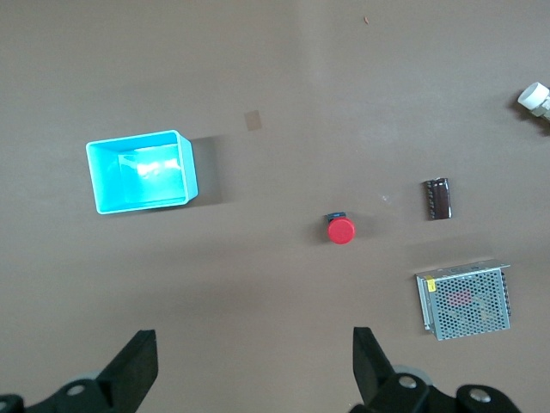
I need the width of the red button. about 37 millimeters
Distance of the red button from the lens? about 469 millimeters
